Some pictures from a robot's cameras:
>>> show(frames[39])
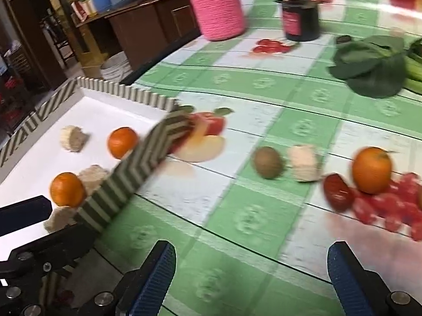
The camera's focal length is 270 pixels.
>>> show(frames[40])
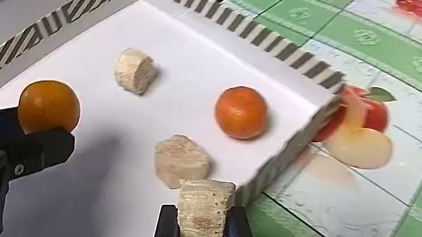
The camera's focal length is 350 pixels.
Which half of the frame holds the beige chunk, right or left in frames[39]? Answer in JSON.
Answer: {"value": "right"}
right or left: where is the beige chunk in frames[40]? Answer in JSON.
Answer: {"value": "left"}
